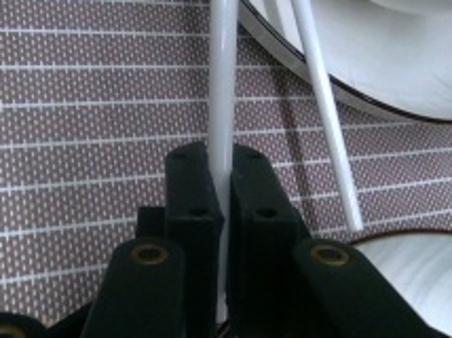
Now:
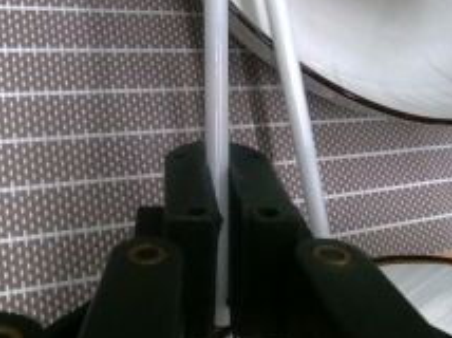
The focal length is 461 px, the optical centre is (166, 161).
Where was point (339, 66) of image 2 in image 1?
[355, 78]
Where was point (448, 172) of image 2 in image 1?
out of view
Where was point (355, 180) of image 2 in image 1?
[374, 178]
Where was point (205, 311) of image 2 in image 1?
on the gripper
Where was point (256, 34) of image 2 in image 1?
[290, 50]
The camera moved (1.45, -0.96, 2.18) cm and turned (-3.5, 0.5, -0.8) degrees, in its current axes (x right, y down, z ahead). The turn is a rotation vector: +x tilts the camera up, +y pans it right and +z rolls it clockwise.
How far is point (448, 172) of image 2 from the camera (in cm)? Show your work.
In image 1: out of view, so can't triangulate
Depth ≈ 17.3 cm
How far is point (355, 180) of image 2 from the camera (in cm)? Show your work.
In image 1: (374, 178)
Lens distortion: small
With the camera's turn undone = (374, 178) rotated by (3.5, -0.5, 0.8) degrees = (369, 153)
Disparity in y = 153 − 180 = -27 px
Pixels from centre = 153 − 161 = -8 px
Depth = (focal length × move down − pixels from centre × move ahead) ÷ disparity = (461 × (-0.96) − (-8) × 2.18) ÷ (-27) = (-442.56 − (-17.44)) ÷ (-27) = -425.12 ÷ (-27) = 15.7 cm
